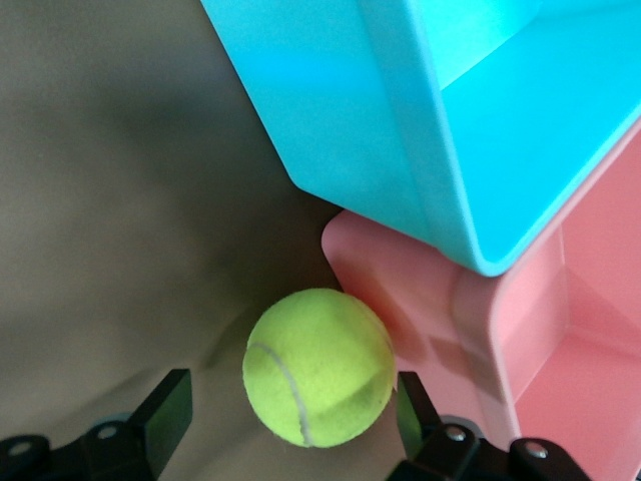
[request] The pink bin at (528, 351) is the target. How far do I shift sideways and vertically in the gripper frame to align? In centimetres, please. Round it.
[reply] 21 cm right, then 7 cm down
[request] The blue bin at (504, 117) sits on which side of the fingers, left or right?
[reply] Right
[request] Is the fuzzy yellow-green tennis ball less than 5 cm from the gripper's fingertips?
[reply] Yes
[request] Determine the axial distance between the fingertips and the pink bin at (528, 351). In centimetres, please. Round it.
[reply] 20 cm
